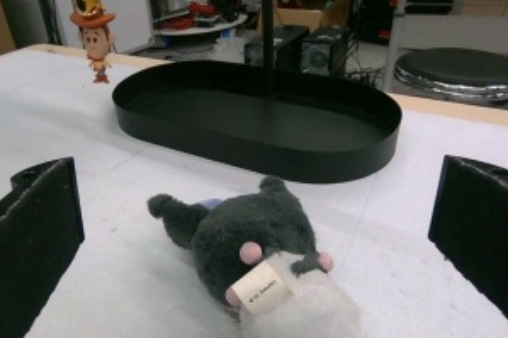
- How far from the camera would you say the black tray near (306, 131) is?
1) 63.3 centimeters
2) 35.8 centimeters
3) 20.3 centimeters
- 2)
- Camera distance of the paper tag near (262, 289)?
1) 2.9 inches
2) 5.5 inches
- 2)
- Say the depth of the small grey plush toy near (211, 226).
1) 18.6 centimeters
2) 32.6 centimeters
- 1)
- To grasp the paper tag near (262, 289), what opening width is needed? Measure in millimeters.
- 17 millimeters
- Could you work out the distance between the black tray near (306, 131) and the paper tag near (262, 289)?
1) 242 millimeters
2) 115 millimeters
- 1)
